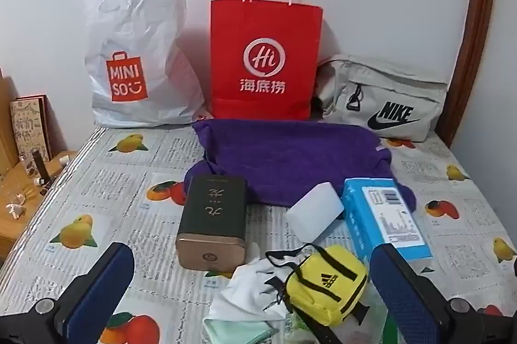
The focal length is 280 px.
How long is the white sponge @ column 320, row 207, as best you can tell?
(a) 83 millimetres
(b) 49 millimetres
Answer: (a)
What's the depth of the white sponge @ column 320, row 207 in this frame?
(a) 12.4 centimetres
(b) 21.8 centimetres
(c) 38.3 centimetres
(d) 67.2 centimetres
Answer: (c)
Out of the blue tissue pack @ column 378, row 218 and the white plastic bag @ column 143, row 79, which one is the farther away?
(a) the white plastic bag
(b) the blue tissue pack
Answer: (a)
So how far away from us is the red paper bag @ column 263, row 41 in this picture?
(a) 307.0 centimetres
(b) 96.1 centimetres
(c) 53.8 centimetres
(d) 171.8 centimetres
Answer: (c)
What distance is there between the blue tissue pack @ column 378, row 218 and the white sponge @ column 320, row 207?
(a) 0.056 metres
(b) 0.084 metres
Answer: (b)
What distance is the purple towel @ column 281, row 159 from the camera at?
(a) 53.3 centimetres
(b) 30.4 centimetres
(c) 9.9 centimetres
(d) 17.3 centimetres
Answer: (a)
